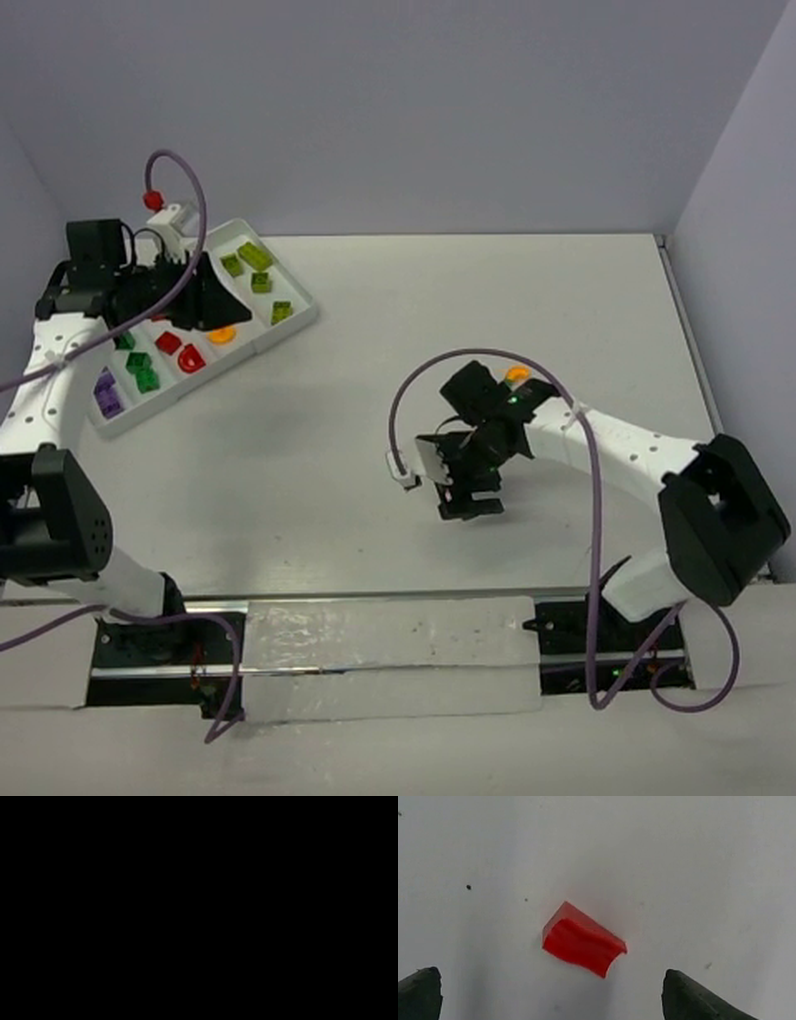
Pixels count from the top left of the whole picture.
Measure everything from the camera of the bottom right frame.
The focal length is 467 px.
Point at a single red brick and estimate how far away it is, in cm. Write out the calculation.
Position in the image: (583, 940)
Edges: (548, 920), (610, 964)
Span in pixels = √((610 − 548)² + (964 − 920)²) = 76 px
Real span ≈ 3.1 cm
Distance = focal length × real span / span in pixels = 467 × 3.1 / 76 = 19.0 cm
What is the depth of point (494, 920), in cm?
19.1
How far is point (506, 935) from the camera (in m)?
0.19
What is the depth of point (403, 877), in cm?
18.4
